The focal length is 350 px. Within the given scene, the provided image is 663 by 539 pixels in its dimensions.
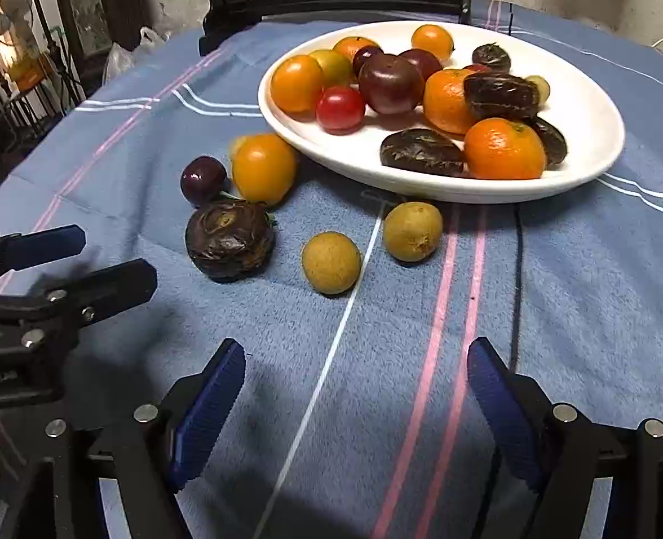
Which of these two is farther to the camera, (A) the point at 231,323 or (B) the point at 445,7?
(B) the point at 445,7

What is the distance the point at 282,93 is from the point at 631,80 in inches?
16.26

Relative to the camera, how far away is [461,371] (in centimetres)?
12.4

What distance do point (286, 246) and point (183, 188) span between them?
76 millimetres

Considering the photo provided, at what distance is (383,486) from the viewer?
10.3 centimetres

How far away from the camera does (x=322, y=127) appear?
0.21 m

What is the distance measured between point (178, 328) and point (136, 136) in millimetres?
187

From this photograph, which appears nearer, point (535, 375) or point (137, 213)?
point (535, 375)

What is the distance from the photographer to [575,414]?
0.212 feet

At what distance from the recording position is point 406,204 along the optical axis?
0.478 ft

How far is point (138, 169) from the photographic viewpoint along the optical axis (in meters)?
0.22

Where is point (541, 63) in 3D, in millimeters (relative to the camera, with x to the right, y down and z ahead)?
(180, -178, 221)

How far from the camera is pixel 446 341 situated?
0.432ft

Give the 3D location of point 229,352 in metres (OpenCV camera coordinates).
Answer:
(-0.033, 0.027, 0.106)

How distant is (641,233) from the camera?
0.463 feet

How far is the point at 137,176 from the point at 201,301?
0.13 meters

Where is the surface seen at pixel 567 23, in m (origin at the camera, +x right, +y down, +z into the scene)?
(0.380, -0.400, 0.360)

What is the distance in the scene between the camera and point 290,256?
167mm

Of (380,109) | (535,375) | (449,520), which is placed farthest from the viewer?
(380,109)

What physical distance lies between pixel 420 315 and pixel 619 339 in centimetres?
9.4

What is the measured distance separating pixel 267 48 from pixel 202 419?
392 mm

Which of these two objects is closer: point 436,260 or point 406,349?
point 406,349

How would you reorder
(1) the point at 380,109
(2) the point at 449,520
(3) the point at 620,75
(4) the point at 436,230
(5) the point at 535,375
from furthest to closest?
(3) the point at 620,75 > (1) the point at 380,109 > (4) the point at 436,230 > (5) the point at 535,375 > (2) the point at 449,520
